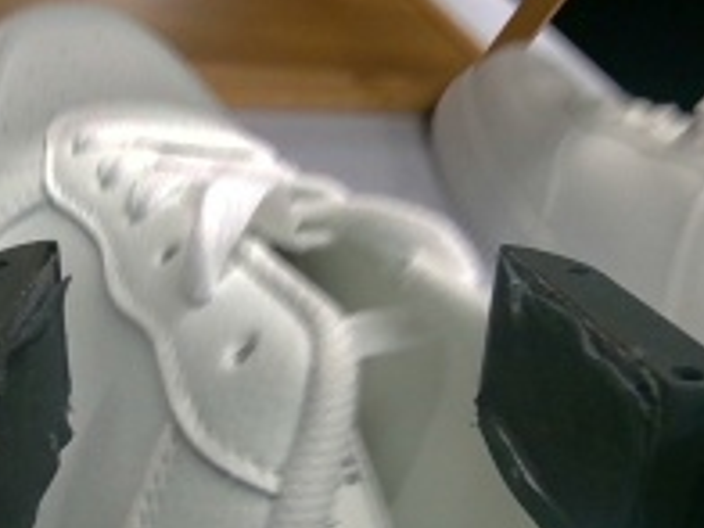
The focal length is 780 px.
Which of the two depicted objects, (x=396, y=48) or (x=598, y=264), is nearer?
(x=598, y=264)

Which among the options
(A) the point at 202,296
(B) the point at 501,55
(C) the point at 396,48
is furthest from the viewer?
(C) the point at 396,48

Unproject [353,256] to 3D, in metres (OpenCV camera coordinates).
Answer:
(0.000, -0.001, 0.163)

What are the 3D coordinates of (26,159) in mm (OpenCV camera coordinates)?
(-72, -23, 166)

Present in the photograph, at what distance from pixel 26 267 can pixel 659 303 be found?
0.781ft

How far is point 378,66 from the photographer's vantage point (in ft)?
1.436

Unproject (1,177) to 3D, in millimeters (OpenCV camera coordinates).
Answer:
(-77, -19, 163)

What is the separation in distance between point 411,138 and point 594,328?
328 millimetres

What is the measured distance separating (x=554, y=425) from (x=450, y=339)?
5.3 centimetres

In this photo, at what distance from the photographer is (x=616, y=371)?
0.085 metres

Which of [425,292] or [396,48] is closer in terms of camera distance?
[425,292]

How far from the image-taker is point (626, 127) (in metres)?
0.318

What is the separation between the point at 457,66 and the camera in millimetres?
499

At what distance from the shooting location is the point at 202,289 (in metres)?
0.140

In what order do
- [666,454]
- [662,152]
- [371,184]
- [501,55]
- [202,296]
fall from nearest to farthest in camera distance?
[666,454]
[202,296]
[662,152]
[371,184]
[501,55]

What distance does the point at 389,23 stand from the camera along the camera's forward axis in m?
0.495

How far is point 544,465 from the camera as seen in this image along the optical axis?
3.79 inches

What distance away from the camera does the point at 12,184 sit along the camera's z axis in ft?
0.533

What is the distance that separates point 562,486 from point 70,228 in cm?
11.1

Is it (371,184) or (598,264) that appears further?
(371,184)

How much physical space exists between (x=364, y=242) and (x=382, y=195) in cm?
19.3

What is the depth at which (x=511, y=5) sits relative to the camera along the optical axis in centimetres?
68.3

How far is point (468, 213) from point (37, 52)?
0.746ft
